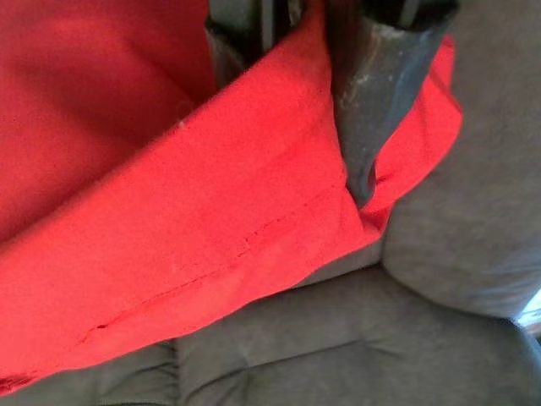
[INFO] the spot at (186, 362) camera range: 67.7 centimetres
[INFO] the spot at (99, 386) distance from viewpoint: 66.0 centimetres
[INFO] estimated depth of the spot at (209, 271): 7.0 centimetres
